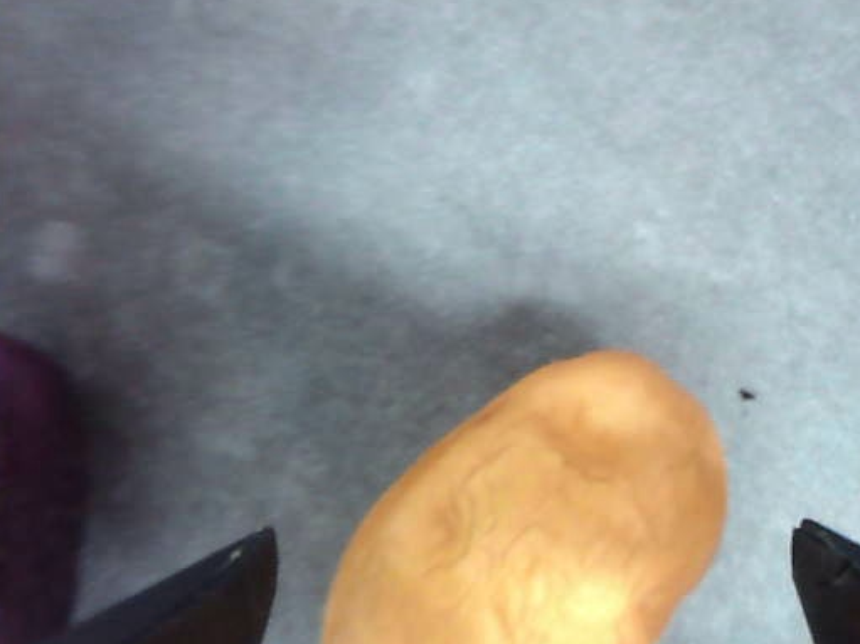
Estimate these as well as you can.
- From the camera's view, is it untrue that the potato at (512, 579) is not to the left of the eggplant?
- No
- Discarding the one that sits higher in the picture, which of the eggplant or the potato is kept?
- The potato
- If a tag for the gripper must sit beside it facing the eggplant, should it go on the gripper's right or left side?
- Left
